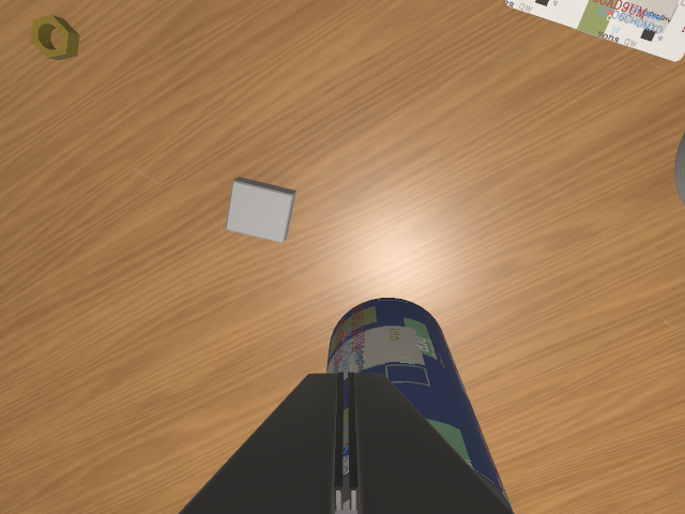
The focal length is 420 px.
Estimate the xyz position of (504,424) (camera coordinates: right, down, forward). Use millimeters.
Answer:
(100, 103, 260)

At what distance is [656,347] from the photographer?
24.0cm

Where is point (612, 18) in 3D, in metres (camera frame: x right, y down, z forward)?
(0.120, -0.106, 0.188)

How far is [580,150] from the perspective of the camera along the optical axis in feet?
0.681

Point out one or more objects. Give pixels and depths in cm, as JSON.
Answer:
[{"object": "nut", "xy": [44, 39], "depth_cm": 19.5}, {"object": "block", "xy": [260, 209], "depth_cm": 20.9}]

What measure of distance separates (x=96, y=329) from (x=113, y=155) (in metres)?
0.103

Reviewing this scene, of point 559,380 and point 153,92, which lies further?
point 559,380

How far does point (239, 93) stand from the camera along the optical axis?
204 mm

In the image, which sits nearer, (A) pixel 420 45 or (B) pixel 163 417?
(A) pixel 420 45

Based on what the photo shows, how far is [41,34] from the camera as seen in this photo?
0.193 meters

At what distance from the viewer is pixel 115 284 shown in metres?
0.238

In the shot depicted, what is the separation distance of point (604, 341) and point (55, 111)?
31.5 centimetres

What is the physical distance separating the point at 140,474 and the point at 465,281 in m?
0.246

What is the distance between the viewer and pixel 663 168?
209 mm

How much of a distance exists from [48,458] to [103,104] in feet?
0.767

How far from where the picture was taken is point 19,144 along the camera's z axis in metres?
0.215

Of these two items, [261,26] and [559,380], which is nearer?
[261,26]

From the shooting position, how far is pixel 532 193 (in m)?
0.215
